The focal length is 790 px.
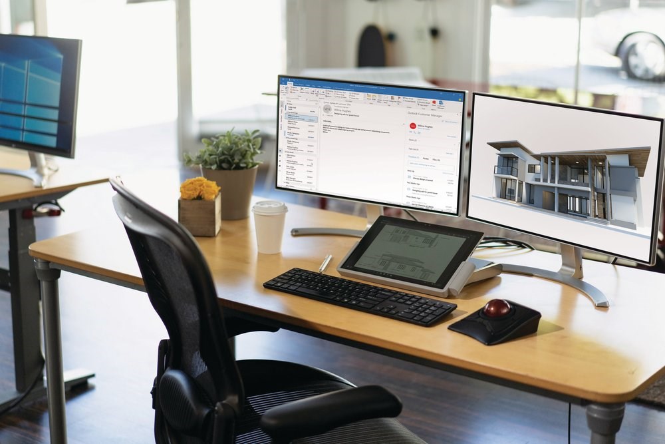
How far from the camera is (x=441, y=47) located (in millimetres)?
6707

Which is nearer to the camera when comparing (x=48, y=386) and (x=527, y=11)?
(x=48, y=386)

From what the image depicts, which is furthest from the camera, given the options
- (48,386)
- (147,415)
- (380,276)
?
(147,415)

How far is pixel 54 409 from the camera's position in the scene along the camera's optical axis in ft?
7.44

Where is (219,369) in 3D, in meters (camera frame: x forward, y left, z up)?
(1.38, 0.20, -0.26)

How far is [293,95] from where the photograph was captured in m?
2.25

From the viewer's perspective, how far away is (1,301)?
3738 millimetres

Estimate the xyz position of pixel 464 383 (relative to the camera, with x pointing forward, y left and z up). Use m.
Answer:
(2.98, -0.50, -0.61)

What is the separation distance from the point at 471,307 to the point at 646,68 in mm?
4972

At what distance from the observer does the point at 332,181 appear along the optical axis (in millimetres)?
2242

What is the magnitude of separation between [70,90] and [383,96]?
1157mm

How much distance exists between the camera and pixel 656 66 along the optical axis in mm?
5992

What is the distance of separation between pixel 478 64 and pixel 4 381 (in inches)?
189

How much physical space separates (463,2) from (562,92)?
3.61 ft

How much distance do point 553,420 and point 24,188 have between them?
1961 mm

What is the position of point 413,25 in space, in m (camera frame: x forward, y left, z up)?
(6.77, -0.70, 1.68)

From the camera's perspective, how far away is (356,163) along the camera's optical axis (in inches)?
86.2

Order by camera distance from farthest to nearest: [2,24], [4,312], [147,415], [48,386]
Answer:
1. [2,24]
2. [4,312]
3. [147,415]
4. [48,386]

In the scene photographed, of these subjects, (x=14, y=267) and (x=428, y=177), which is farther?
(x=14, y=267)

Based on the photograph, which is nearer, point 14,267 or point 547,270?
point 547,270

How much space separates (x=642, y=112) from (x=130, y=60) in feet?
14.0

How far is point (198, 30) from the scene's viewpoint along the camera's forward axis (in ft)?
20.5

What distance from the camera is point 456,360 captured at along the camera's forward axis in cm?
150
